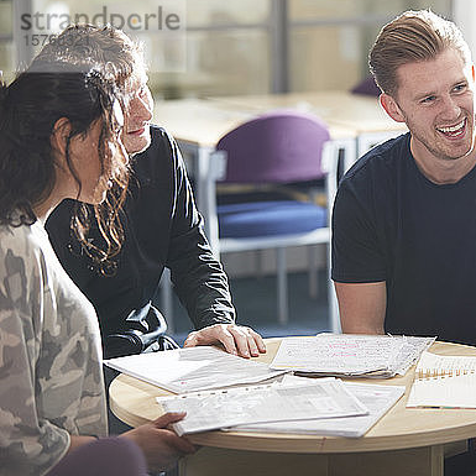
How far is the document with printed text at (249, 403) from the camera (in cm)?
327.0
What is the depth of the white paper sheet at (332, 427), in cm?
318.9
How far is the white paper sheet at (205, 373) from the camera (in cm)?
346.0
